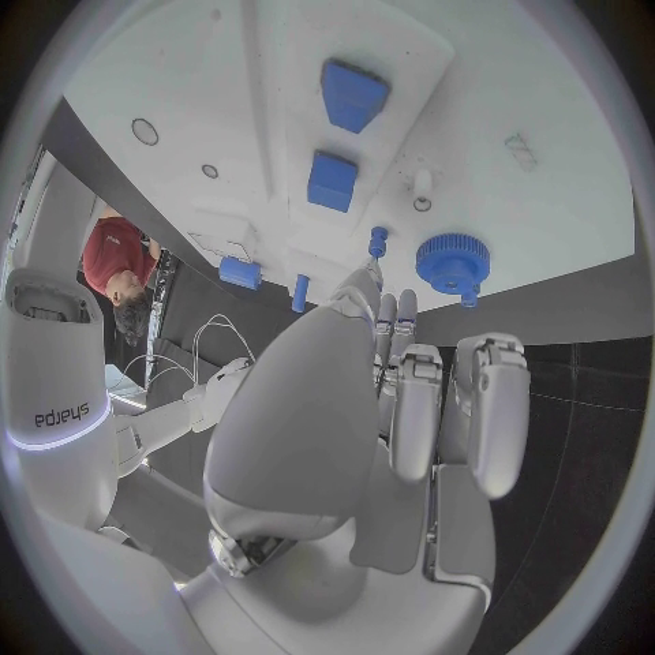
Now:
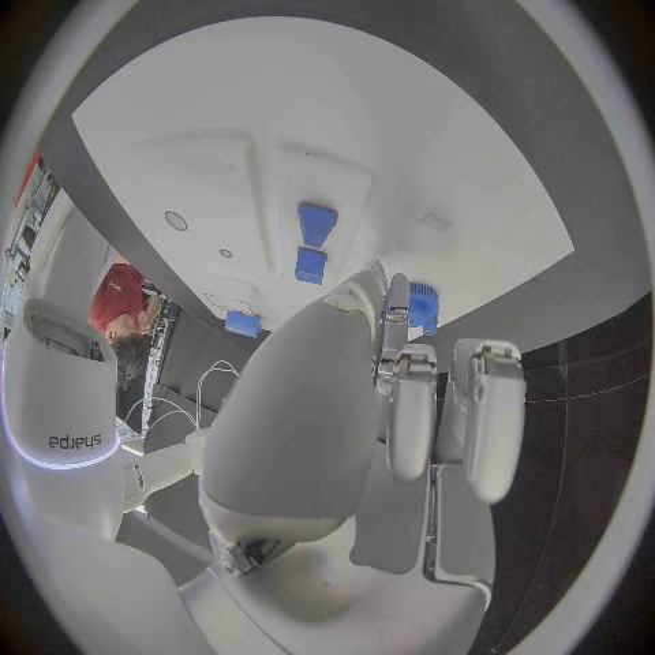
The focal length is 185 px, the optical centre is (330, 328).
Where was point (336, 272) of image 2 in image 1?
[366, 200]
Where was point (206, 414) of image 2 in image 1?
[205, 367]
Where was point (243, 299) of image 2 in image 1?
[237, 240]
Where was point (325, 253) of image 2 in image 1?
[356, 163]
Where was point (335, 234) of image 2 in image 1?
[378, 128]
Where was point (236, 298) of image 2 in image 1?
[229, 238]
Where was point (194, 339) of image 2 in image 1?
[194, 291]
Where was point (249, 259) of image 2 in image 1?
[241, 179]
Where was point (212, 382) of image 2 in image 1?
[212, 336]
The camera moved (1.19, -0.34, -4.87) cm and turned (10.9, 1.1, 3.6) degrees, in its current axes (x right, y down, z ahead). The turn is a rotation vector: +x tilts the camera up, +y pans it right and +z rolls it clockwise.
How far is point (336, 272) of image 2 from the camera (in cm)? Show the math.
In image 1: (366, 200)
Lens distortion: too large to triangulate
Depth by eye ≈ 15.9 cm
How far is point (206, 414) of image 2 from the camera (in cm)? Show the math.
In image 1: (205, 367)
Lens distortion: too large to triangulate
Depth by eye ≈ 98.5 cm
